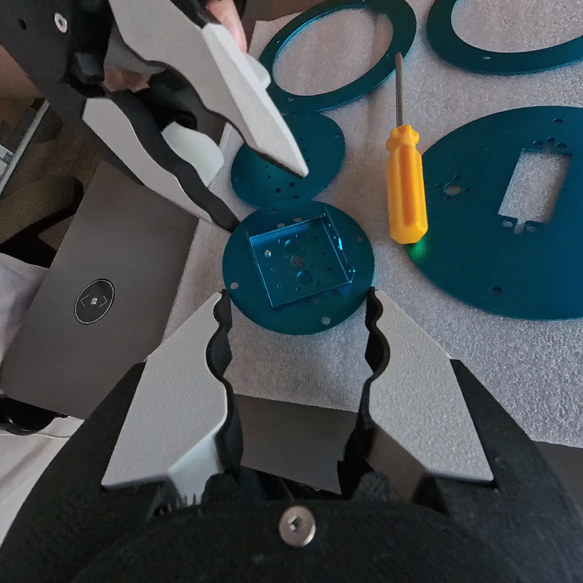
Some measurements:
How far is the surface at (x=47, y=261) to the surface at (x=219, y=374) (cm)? 60.2 cm
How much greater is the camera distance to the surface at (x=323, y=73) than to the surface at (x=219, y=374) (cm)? 13.4 cm
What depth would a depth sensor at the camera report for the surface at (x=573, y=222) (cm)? 13.6 cm
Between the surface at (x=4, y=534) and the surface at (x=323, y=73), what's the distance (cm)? 41.7 cm
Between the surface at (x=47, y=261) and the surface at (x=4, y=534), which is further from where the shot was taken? The surface at (x=47, y=261)
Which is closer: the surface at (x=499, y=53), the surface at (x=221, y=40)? The surface at (x=221, y=40)
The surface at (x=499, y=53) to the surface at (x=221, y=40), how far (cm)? 16.8 cm
